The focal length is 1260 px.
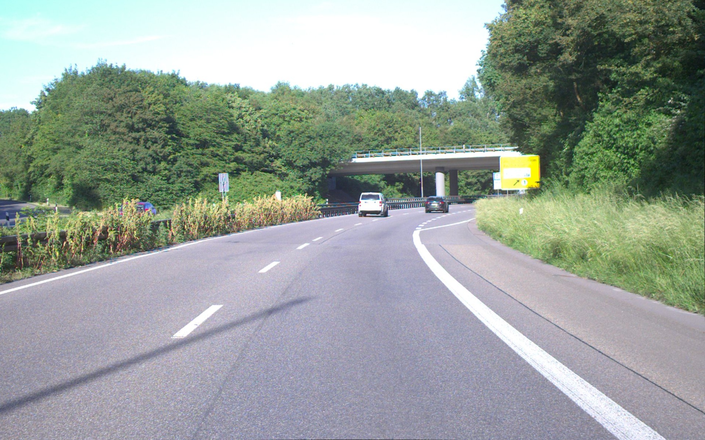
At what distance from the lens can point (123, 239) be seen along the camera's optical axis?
32.0 metres

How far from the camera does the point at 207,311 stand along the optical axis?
659 inches

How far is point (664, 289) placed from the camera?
19.4 meters

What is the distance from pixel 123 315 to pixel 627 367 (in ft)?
23.7

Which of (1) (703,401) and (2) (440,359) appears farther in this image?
(2) (440,359)

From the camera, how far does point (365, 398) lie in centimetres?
959

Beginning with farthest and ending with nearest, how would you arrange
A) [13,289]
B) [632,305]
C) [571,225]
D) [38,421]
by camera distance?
[571,225]
[13,289]
[632,305]
[38,421]

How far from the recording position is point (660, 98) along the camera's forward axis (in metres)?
41.3

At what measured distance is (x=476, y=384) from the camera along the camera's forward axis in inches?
409

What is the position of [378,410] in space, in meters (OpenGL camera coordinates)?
(0.20, -1.41, -9.15)

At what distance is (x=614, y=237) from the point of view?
24.9 metres

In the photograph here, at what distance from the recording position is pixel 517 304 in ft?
58.4

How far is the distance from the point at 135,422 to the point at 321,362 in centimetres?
337

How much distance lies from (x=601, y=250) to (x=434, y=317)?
1004 cm

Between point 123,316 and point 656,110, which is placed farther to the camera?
point 656,110

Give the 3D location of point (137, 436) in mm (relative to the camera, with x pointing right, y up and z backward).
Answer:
(-1359, -1407, -8055)

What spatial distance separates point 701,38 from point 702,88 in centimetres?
246

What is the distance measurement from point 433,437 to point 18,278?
15355mm

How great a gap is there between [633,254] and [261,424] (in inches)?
553

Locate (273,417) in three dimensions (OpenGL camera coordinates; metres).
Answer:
(-0.54, -1.41, -8.83)

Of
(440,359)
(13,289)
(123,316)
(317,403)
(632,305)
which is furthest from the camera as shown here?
(13,289)

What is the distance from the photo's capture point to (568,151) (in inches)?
2655
